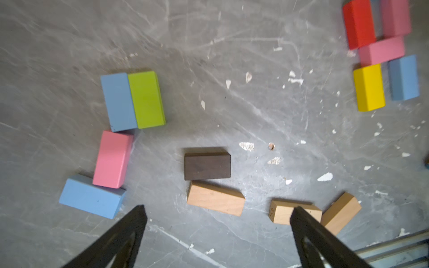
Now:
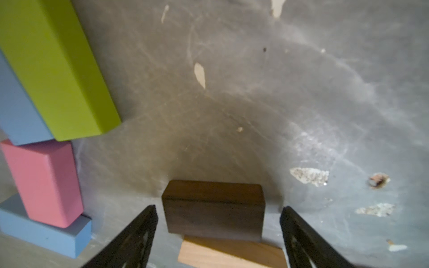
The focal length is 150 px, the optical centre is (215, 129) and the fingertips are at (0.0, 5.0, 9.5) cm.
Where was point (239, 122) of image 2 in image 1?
[218, 123]
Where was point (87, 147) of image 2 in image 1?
[142, 137]
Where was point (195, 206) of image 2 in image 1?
[200, 159]
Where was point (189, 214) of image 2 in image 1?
[197, 165]
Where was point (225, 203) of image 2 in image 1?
[214, 156]
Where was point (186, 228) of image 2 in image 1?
[194, 175]
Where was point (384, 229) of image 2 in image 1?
[280, 171]
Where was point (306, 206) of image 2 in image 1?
[248, 162]
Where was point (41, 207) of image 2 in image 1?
[106, 173]
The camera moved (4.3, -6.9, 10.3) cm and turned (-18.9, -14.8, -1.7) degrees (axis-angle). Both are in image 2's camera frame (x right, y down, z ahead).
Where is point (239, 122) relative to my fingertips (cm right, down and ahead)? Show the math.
Same point in image 1: (218, 123)
Lens distortion: small
Without the rotation = (218, 123) rotated by (18.9, 14.8, 1.7) degrees = (261, 70)
Shift in y = 70 - 122 = -52 px
Pixels from centre = 70 - 129 = -59 px
Depth = (focal length * move down - pixels from centre * move ahead) / shift = (150 * (-6.9) - (-59) * 10.3) / (-52) = (-1035 - (-607.7)) / (-52) = -427.3 / (-52) = 8.2 cm
Right of the camera = (x - centre x) * depth / focal length = (239 - 215) * 8.2 / 150 = 1.3 cm
Down from the camera = (y - centre y) * depth / focal length = (122 - 129) * 8.2 / 150 = -0.4 cm
Offset = (right, down, depth) - fingertips = (1.3, -0.4, 8.2) - (0.0, 5.0, 9.5) = (1.3, -5.4, -1.3) cm
Would the fingertips close on that exact spot? no
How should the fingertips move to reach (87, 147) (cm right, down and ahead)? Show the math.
Same point in image 1: (142, 137)
Lens distortion: small
Without the rotation = (142, 137) rotated by (18.9, 14.8, 1.7) degrees = (184, 86)
Shift in x = 184 - 87 = 97 px
Pixels from centre = 184 - 215 = -31 px
Depth = (focal length * move right - pixels from centre * move ahead) / shift = (150 * 4.3 - (-31) * 10.3) / 97 = (645 - (-319.3)) / 97 = 964.3 / 97 = 9.9 cm
Right of the camera = (x - centre x) * depth / focal length = (87 - 215) * 9.9 / 150 = -8.4 cm
Down from the camera = (y - centre y) * depth / focal length = (147 - 129) * 9.9 / 150 = 1.2 cm
Offset = (right, down, depth) - fingertips = (-8.4, 1.2, 9.9) - (0.0, 5.0, 9.5) = (-8.4, -3.8, 0.4) cm
Would the fingertips close on that exact spot? no
